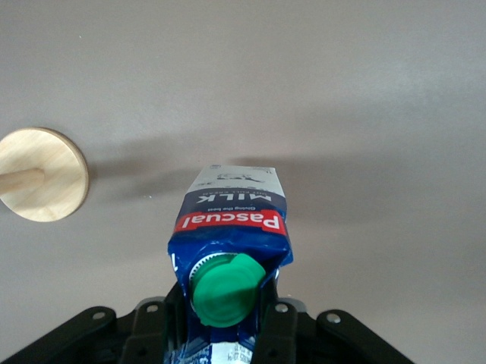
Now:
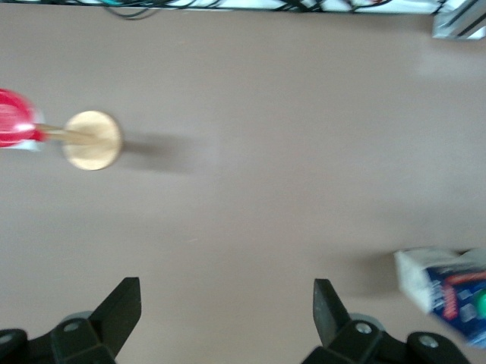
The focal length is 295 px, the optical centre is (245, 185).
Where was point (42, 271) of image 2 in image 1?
out of view
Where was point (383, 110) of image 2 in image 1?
out of view
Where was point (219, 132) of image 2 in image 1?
[235, 111]
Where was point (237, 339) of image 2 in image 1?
out of view
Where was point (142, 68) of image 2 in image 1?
[79, 38]
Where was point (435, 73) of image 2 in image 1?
out of view
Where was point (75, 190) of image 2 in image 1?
[42, 255]
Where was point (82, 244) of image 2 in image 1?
hidden
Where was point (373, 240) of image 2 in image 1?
out of view
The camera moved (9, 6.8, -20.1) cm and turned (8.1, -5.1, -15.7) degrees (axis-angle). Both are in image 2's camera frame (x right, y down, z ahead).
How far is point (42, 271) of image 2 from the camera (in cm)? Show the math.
Same point in image 1: out of view, so can't triangulate
Estimated depth ≈ 63.1 cm
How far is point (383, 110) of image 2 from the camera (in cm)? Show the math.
Same point in image 1: out of view, so can't triangulate
Estimated depth ≈ 53.6 cm
